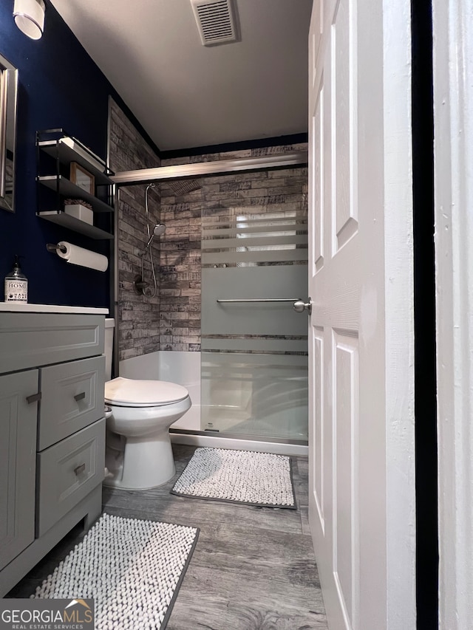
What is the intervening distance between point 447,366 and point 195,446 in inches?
73.8

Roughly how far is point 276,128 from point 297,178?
28.4 inches

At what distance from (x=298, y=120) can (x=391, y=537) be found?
2623 mm

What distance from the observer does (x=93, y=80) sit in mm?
1716

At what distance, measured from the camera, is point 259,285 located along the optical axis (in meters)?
1.98

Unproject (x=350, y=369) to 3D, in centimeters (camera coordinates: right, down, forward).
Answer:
(22, 10, 53)

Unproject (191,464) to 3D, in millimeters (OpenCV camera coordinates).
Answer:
(-263, 868, 1617)

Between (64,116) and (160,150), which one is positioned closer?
(64,116)

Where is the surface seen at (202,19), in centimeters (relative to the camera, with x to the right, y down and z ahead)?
(-18, -152, 143)

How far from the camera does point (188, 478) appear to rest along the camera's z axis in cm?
147

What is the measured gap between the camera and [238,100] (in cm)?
201

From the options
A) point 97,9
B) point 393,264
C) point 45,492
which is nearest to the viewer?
point 393,264

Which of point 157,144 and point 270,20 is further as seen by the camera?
point 157,144

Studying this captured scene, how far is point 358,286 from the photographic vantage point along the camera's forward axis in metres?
0.47

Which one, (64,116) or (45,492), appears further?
(64,116)

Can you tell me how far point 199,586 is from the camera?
2.88 ft

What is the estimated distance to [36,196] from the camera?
131 centimetres

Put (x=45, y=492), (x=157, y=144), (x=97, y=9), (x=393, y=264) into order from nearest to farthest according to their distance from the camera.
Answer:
(x=393, y=264) → (x=45, y=492) → (x=97, y=9) → (x=157, y=144)

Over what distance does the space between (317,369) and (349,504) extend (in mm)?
425

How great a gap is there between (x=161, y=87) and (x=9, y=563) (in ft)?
8.19

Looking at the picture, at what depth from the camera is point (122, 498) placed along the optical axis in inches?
51.8

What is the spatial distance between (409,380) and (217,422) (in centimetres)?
181

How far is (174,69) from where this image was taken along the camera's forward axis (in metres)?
1.76
